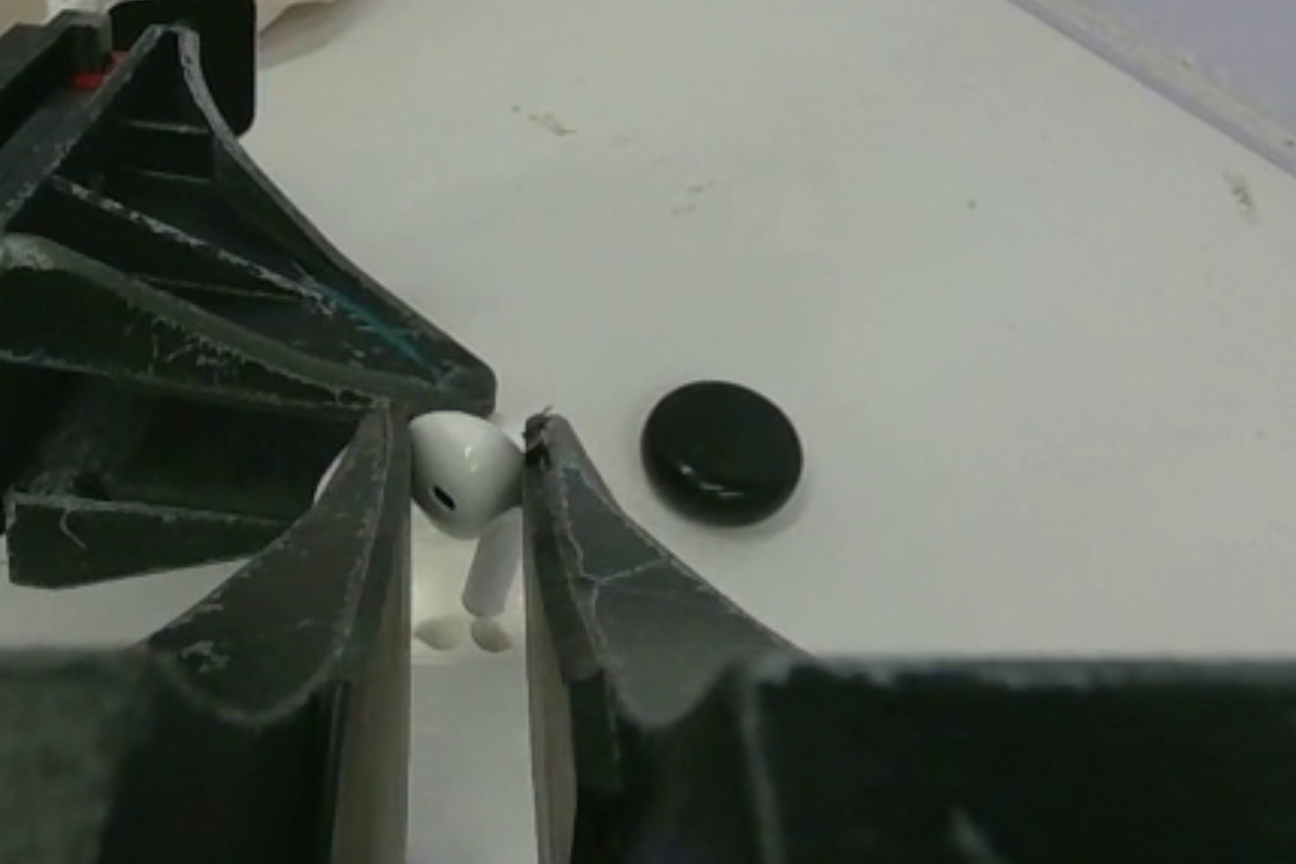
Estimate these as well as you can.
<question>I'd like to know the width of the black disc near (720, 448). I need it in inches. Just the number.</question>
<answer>1.8</answer>
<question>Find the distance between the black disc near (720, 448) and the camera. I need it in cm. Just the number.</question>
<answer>35.3</answer>
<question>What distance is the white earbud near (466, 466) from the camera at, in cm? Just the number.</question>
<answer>14.5</answer>
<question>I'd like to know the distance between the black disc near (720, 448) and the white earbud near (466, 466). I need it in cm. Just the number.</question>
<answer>22.2</answer>
